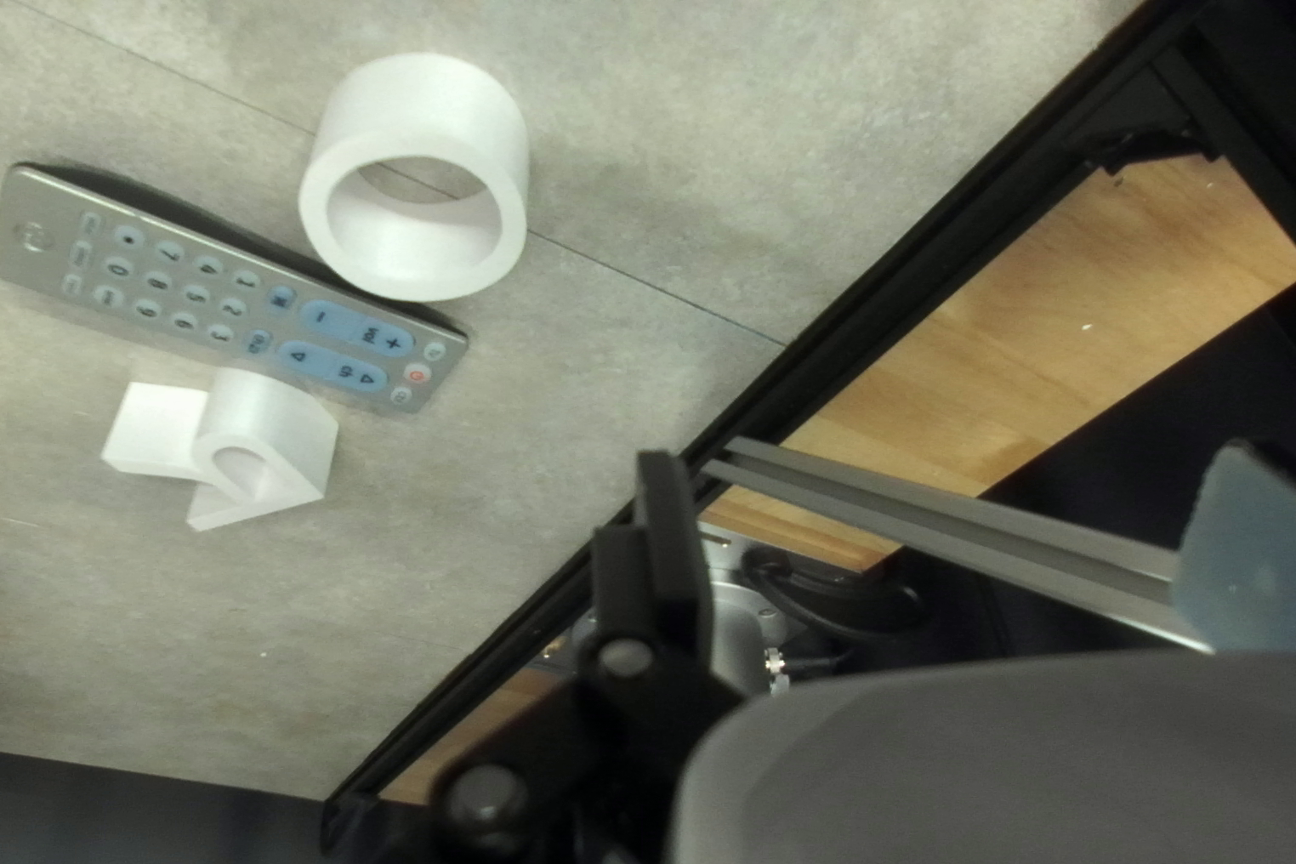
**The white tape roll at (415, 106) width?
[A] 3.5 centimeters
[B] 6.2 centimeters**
B

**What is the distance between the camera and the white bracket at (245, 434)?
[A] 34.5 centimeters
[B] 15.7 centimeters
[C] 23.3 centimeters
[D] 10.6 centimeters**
A

